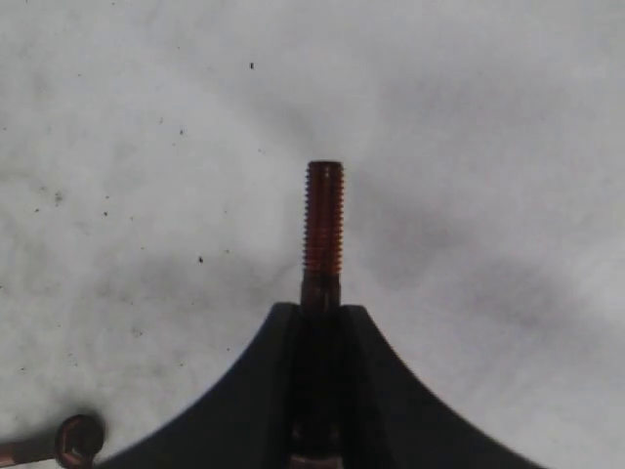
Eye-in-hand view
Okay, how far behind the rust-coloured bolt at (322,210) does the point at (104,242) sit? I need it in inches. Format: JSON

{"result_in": 3.0}

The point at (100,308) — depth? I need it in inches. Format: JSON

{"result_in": 7.5}

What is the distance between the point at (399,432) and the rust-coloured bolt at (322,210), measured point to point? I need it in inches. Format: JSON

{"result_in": 2.1}

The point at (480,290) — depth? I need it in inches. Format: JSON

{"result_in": 5.7}

